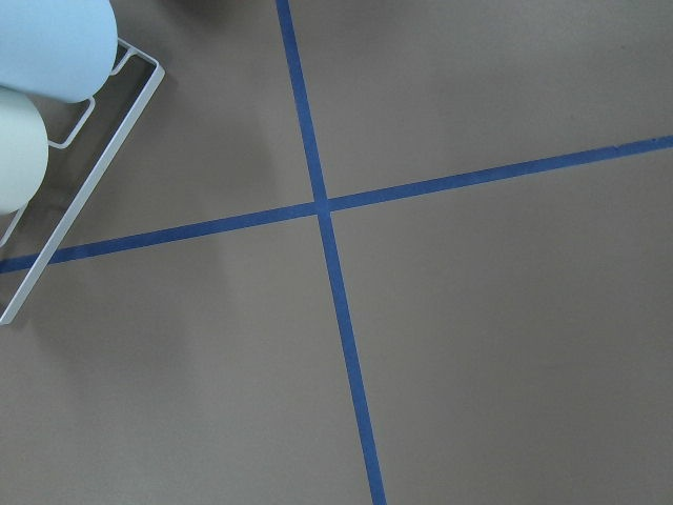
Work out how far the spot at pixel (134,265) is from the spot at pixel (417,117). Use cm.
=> 24.3 centimetres
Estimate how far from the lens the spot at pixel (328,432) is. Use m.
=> 0.363 metres
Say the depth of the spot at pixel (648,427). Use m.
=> 0.369 metres
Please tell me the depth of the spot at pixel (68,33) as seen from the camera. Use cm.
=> 25.9 centimetres
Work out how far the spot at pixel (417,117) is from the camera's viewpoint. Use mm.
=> 377 millimetres
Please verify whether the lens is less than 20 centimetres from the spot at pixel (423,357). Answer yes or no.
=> no
